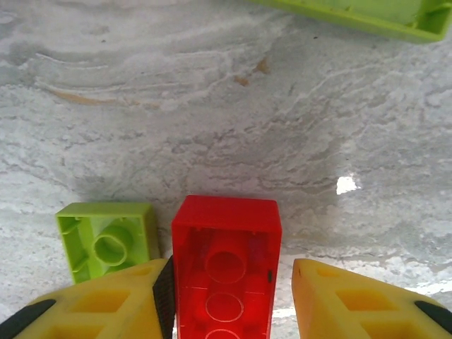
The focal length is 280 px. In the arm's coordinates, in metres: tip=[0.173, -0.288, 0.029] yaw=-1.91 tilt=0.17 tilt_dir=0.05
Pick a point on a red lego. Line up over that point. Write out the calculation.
Red lego: at (227, 238)
Going straight down, the gripper lands at: (233, 274)
Error right in the picture ≈ -0.001 m
Error up in the picture ≈ 0.018 m
Picture right, in the arm's axes = (cos(yaw), sin(yaw)) = (cos(-1.91), sin(-1.91)) = (-0.333, -0.943)
Picture up, in the arm's axes = (-sin(yaw), cos(yaw)) = (0.943, -0.333)
Move = error right × picture right + error up × picture up = -0.001 × (-0.333, -0.943) + 0.018 × (0.943, -0.333) = (0.017, -0.005) m
Target = tip + move = (0.173, -0.288) + (0.017, -0.005) = (0.190, -0.293) m
Length of the move = √(0.017² + (-0.005)²) = 0.018 m
Already lined up (within 0.02 m)? 0.018 < 0.02, so yes
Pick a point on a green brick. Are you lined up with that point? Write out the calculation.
Green brick: at (109, 236)
Going straight down, the gripper lands at: (233, 274)
Error right in the picture ≈ -0.044 m
Error up in the picture ≈ 0.010 m
Picture right, in the arm's axes = (cos(yaw), sin(yaw)) = (cos(-1.91), sin(-1.91)) = (-0.333, -0.943)
Picture up, in the arm's axes = (-sin(yaw), cos(yaw)) = (0.943, -0.333)
Move = error right × picture right + error up × picture up = -0.044 × (-0.333, -0.943) + 0.010 × (0.943, -0.333) = (0.024, 0.038) m
Target = tip + move = (0.173, -0.288) + (0.024, 0.038) = (0.197, -0.250) m
Length of the move = √(0.024² + 0.038²) = 0.045 m
Lined up (within 0.02 m)? 0.045 ≥ 0.02, so no
